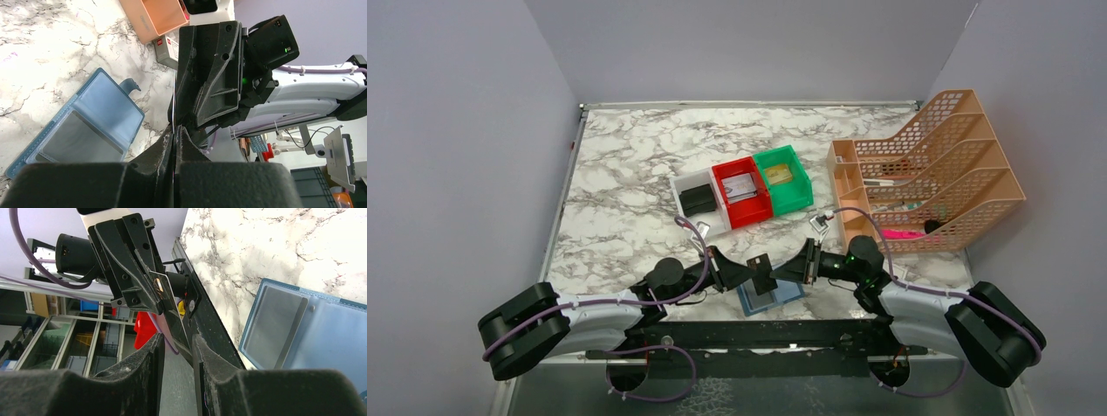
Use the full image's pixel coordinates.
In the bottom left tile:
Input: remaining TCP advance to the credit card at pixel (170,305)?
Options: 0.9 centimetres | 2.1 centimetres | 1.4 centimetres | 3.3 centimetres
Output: 3.3 centimetres
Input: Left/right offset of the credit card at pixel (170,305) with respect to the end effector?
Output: Left 0.8 centimetres
